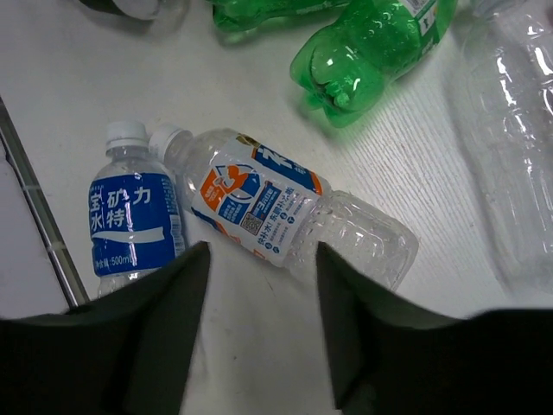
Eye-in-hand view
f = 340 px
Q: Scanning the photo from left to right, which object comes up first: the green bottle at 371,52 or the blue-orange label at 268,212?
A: the blue-orange label
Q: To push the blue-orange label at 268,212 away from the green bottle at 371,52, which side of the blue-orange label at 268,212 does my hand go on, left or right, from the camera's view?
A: right
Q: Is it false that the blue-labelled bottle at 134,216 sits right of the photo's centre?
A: yes
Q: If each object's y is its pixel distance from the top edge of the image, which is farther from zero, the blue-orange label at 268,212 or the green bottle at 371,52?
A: the blue-orange label
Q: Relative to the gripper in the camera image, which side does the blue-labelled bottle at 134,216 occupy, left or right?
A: left
